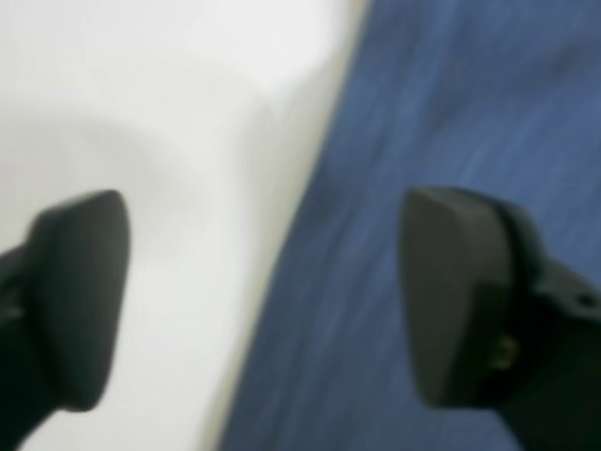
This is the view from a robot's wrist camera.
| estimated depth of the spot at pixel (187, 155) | 17.5 cm |
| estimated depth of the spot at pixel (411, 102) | 17.7 cm |
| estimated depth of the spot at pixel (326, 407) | 16.5 cm |
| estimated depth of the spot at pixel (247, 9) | 18.1 cm |
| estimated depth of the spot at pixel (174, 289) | 17.0 cm |
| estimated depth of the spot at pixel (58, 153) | 17.5 cm |
